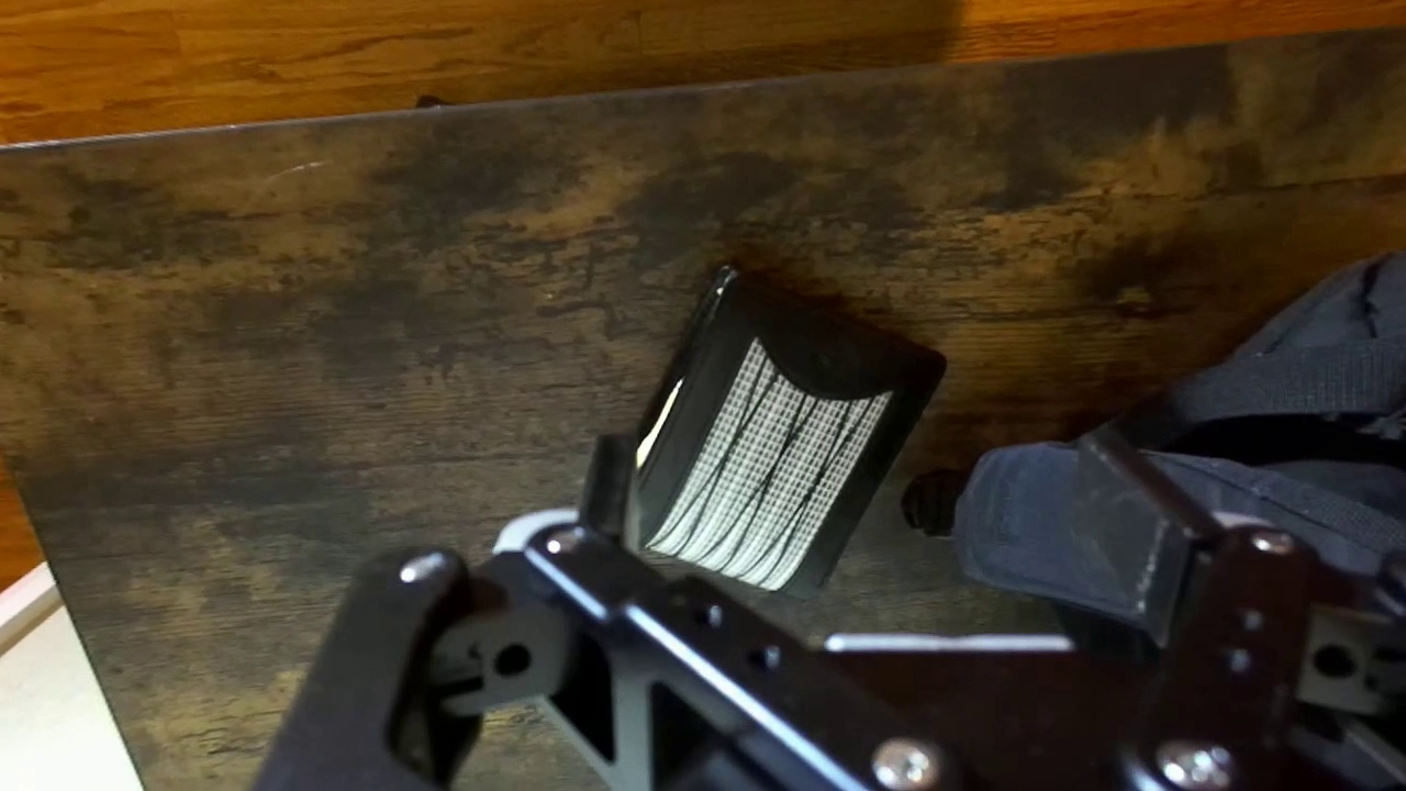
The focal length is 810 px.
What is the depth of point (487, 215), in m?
0.286
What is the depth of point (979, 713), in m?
0.085
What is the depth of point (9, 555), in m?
0.991
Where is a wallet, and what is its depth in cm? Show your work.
Location: (790, 439)
Edges: (660, 390), (873, 494)
Size in the image = √((873 - 660)² + (494 - 390)²) = 237 px
True size ≈ 9.1 cm
Distance from the camera = focal length · true size / size in the image = 810 · 9.1 / 237 = 31.1 cm
